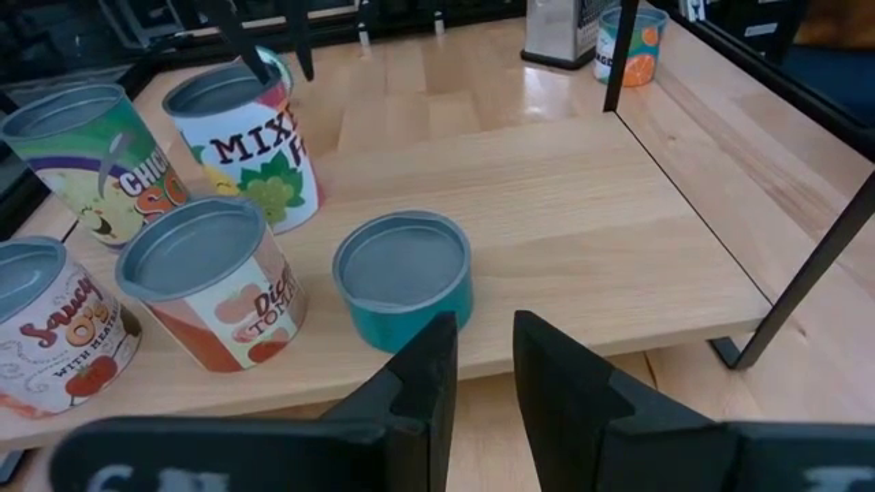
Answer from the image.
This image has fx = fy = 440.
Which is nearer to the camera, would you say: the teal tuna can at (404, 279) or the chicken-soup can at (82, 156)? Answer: the teal tuna can
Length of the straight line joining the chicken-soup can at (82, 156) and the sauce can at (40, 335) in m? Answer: around 0.105 meters
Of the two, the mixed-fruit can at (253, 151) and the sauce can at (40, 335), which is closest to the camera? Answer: the sauce can
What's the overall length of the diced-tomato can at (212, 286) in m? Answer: around 0.083 meters
